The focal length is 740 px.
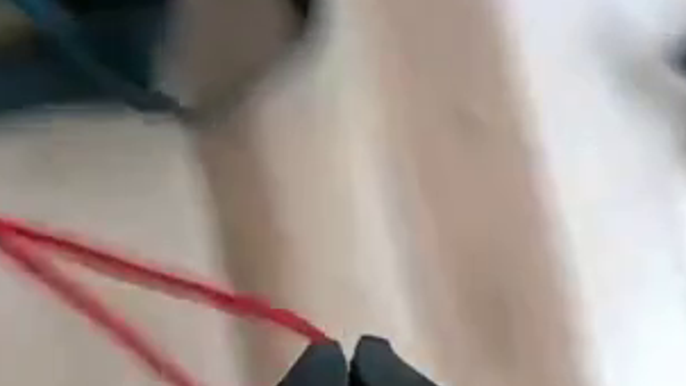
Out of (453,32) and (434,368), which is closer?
(434,368)

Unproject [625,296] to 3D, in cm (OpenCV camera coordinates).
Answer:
(7.2, 2.7, 19.4)

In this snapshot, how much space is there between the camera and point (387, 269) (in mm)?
172

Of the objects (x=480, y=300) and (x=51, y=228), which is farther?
(x=480, y=300)

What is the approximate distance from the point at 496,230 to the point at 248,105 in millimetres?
67

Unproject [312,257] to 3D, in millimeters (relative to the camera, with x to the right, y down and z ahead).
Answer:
(-7, 15, 165)

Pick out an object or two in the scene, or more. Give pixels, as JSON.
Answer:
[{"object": "red rubber band", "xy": [32, 253]}]

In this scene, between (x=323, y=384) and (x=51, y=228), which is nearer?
(x=323, y=384)

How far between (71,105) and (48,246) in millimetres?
30

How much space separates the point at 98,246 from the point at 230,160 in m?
0.03

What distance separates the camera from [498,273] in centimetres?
18.2

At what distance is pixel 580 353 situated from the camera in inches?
7.29

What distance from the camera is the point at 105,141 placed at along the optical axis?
0.15 m

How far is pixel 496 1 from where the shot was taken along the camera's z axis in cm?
19.9

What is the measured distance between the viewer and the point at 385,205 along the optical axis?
0.574ft

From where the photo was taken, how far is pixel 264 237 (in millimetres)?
162

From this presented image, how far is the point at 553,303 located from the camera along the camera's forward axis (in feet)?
0.61

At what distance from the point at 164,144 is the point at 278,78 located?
3.1 centimetres
